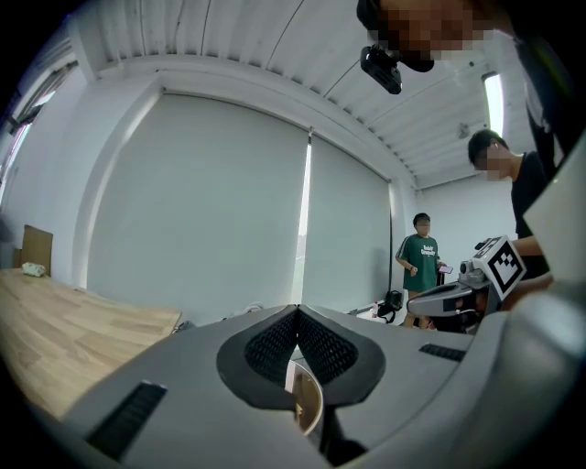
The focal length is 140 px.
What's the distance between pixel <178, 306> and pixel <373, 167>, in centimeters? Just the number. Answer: 289.7
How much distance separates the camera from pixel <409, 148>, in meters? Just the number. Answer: 1.667
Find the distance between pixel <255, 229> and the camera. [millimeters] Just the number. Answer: 1090
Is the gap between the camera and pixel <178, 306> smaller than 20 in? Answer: no
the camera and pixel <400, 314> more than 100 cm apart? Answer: yes
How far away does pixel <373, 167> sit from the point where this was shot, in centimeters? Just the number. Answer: 191.9
